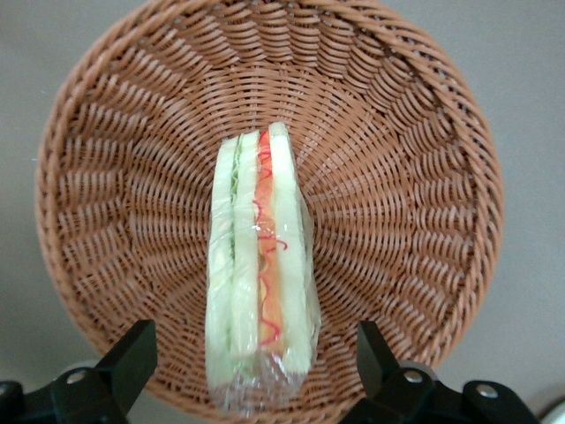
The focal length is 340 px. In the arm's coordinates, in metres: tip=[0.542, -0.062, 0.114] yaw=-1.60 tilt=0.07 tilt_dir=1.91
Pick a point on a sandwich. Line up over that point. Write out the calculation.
Sandwich: pixel (260, 266)
Going straight down, the gripper lands at: (259, 326)
Error right in the picture ≈ -0.001 m
Error up in the picture ≈ 0.025 m
Picture right, in the arm's axes = (cos(yaw), sin(yaw)) = (cos(-1.60), sin(-1.60)) = (-0.029, -1.000)
Picture up, in the arm's axes = (-sin(yaw), cos(yaw)) = (1.000, -0.029)
Move = error right · picture right + error up · picture up = -0.001 · (-0.029, -1.000) + 0.025 · (1.000, -0.029) = (0.025, 0.000) m
Goal = tip + move = (0.542, -0.062) + (0.025, 0.000) = (0.567, -0.062) m
Distance to move = √(0.025² + 0.000²) = 0.025 m
Lined up before moving (within 0.02 m)? 0.025 ≥ 0.02, so no
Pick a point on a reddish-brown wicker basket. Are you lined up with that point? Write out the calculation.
Reddish-brown wicker basket: pixel (415, 159)
Going straight down, the gripper lands at: (259, 326)
Error right in the picture ≈ 0.096 m
Error up in the picture ≈ 0.075 m
Picture right, in the arm's axes = (cos(yaw), sin(yaw)) = (cos(-1.60), sin(-1.60)) = (-0.029, -1.000)
Picture up, in the arm's axes = (-sin(yaw), cos(yaw)) = (1.000, -0.029)
Move = error right · picture right + error up · picture up = 0.096 · (-0.029, -1.000) + 0.075 · (1.000, -0.029) = (0.072, -0.098) m
Goal = tip + move = (0.542, -0.062) + (0.072, -0.098) = (0.614, -0.160) m
Distance to move = √(0.072² + (-0.098)²) = 0.122 m
Lined up (within 0.02 m)? 0.122 ≥ 0.02, so no
